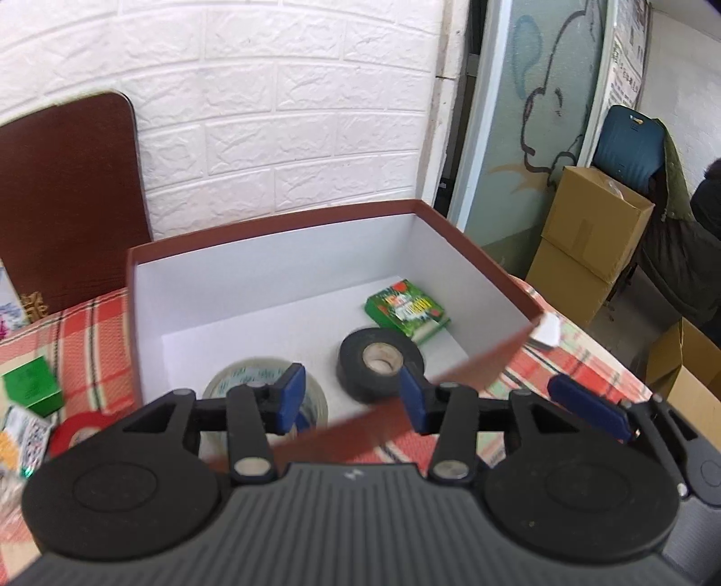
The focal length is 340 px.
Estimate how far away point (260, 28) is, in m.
0.30
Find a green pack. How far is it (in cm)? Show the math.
Position in the image: (408, 313)
Edge pixels: (379, 291), (434, 333)
Span in the image = √((434 - 379)² + (333 - 291)²) = 69 px
Actual span ≈ 7.2 cm
Distance = focal length × actual span / span in the image = 340 × 7.2 / 69 = 35.5 cm
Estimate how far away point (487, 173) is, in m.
0.71
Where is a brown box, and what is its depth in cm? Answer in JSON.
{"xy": [279, 226], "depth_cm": 28.8}
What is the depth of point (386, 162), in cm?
54.9
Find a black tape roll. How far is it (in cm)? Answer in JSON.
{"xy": [380, 364], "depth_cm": 28.4}
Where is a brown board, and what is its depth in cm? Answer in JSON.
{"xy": [68, 203], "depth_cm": 26.1}
